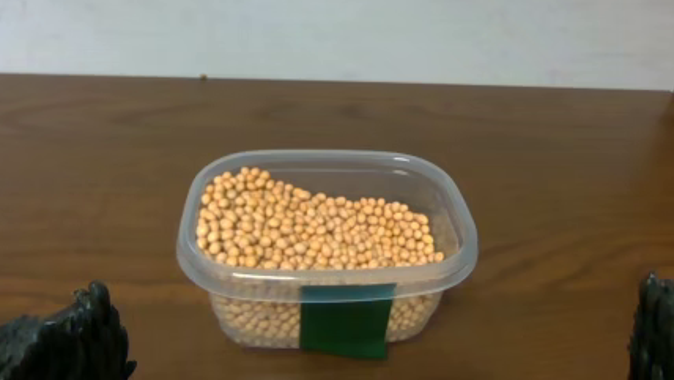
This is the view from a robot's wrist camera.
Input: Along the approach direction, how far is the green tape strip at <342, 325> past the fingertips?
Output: 13.5 cm more.
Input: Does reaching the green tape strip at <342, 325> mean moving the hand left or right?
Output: Left!
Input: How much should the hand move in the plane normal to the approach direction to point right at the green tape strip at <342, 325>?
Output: It's 1.4 cm left and 12.0 cm down.
